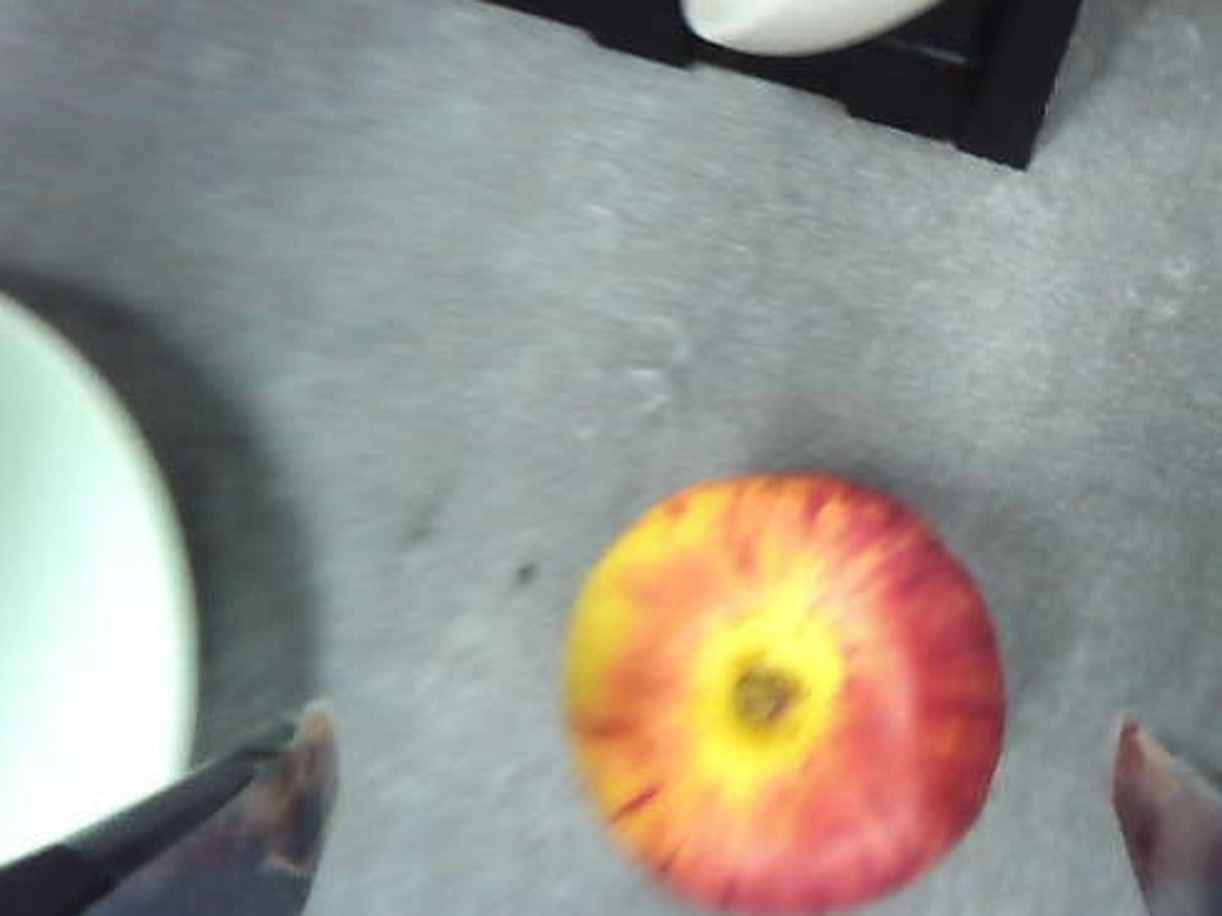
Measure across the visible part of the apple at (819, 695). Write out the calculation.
Actual size ≈ 6.4 cm
Edges: (566, 695), (1001, 695)
Apparent size = 1001 - 566 = 435 px
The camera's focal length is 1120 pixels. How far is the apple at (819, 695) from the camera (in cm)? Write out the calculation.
Depth = focal length * actual size / apparent size = 1120 * 6.4 / 435 = 16.5 cm
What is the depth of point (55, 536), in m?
0.238
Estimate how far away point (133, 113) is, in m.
0.263
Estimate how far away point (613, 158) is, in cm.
25.3
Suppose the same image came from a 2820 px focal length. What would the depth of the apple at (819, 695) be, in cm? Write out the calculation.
Depth = focal length * actual size / apparent size = 2820 * 6.4 / 435 = 41.5 cm
